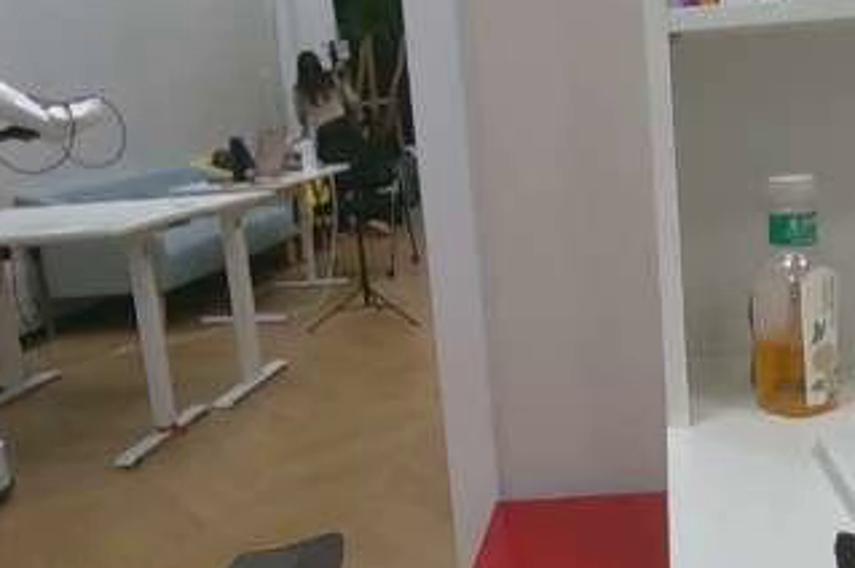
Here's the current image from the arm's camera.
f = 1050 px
For my lab report, what is the width of the bottle? Roughly is fine. Spell it out. Answer: seventy-one millimetres
Figure out the length of the bottle. Roughly is fine. Spell it out. Answer: two hundred three millimetres
